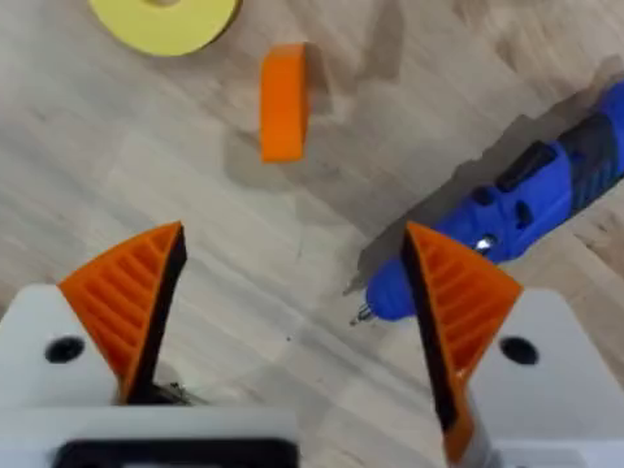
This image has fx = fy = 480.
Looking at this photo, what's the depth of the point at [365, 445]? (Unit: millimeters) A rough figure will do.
Roughly 459 millimeters.
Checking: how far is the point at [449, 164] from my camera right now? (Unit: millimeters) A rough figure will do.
I'd say 324 millimeters.
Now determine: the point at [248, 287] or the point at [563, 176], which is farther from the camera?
The point at [248, 287] sits farther back.
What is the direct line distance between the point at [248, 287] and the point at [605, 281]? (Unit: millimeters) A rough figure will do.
About 265 millimeters apart.
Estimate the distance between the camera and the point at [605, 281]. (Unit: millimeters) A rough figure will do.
Somewhere near 365 millimeters.
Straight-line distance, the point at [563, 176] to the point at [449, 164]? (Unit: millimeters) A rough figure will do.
67 millimeters or so.
